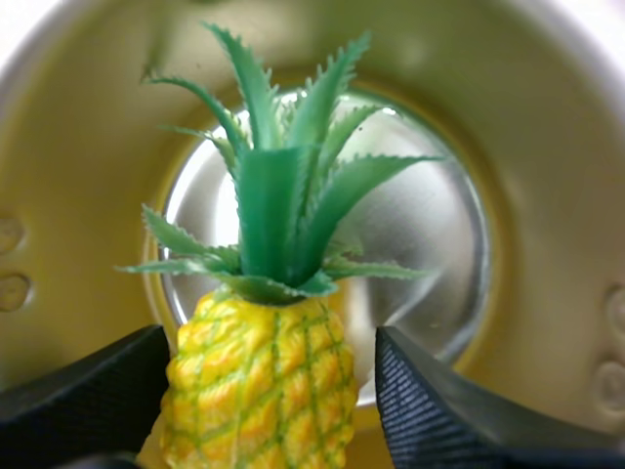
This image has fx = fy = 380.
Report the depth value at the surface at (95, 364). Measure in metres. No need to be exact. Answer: 0.08 metres
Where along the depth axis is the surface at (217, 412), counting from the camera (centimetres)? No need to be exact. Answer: 8 centimetres
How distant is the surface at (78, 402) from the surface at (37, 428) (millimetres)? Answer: 10 millimetres
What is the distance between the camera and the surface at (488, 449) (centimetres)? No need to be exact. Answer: 5 centimetres
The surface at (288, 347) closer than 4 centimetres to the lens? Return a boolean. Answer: False
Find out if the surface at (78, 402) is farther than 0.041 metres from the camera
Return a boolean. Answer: True
